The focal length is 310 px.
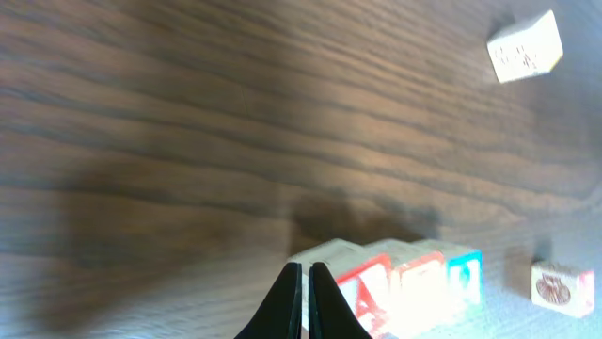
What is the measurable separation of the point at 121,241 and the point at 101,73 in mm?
54

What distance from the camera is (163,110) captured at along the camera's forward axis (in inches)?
4.13

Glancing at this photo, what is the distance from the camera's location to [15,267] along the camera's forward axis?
8.5cm

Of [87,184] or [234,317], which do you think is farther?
[234,317]

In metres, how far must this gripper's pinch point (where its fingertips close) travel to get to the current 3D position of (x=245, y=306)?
0.039

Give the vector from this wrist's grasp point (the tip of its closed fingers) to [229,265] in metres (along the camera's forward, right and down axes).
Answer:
(0.021, -0.027, 0.003)

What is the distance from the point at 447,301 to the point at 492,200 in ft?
0.367

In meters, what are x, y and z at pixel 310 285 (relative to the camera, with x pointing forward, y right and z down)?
(0.080, 0.002, 0.030)

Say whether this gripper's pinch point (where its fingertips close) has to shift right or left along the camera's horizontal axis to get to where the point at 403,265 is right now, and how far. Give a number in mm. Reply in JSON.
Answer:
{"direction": "right", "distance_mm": 41}

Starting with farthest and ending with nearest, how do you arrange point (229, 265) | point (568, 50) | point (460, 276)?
point (568, 50) > point (460, 276) > point (229, 265)

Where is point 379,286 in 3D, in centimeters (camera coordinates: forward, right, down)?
(11.5, 2.9, 4.4)

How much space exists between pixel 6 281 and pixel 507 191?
0.901 ft

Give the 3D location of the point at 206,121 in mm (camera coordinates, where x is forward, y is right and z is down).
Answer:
(113, -36, -18)

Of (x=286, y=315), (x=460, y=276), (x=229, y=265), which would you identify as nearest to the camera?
(x=286, y=315)

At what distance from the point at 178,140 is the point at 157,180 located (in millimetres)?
15

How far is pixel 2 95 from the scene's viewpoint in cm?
8.4

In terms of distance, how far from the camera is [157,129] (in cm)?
10.4

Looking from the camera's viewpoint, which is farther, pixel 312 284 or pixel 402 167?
pixel 402 167

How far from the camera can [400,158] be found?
166 mm

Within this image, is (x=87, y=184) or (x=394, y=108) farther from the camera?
(x=394, y=108)

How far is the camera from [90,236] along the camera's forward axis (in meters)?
0.094

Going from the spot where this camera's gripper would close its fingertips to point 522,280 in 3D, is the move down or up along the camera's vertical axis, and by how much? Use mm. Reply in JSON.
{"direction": "down", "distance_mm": 53}

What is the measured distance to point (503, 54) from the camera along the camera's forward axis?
0.206 meters

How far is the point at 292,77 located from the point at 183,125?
5.0cm

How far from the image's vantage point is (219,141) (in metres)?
0.115

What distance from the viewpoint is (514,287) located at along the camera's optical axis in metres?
0.231

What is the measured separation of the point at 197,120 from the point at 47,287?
0.068m
